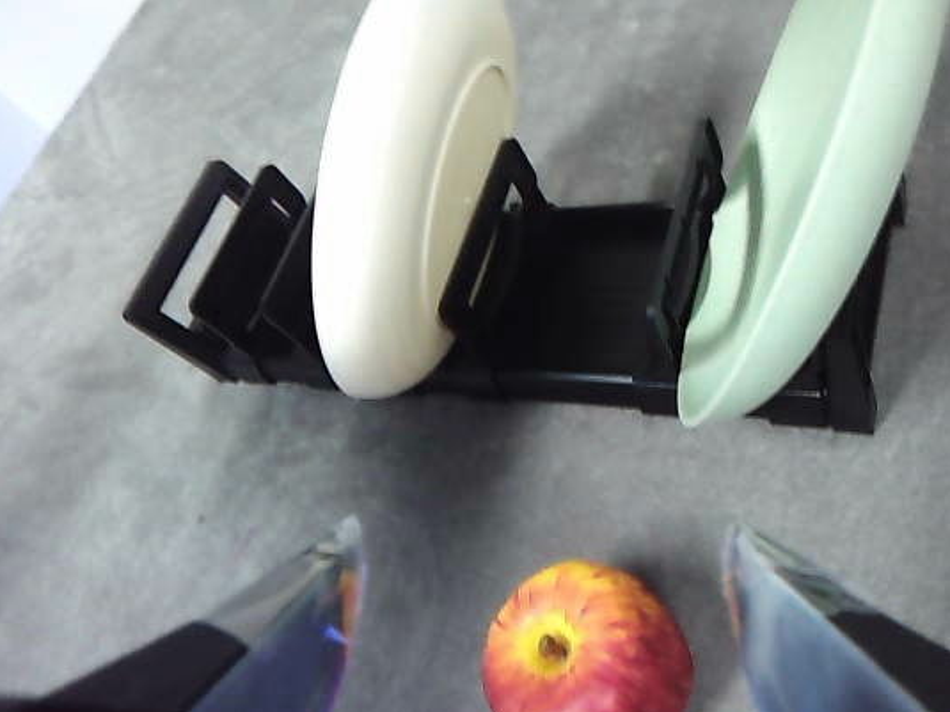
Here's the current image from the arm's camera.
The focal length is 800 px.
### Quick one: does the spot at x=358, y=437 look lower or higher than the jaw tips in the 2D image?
Higher.

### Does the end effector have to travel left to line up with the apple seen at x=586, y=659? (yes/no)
No

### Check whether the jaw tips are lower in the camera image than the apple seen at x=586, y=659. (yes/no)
No.

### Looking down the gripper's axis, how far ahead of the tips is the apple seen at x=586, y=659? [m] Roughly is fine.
0.11 metres.

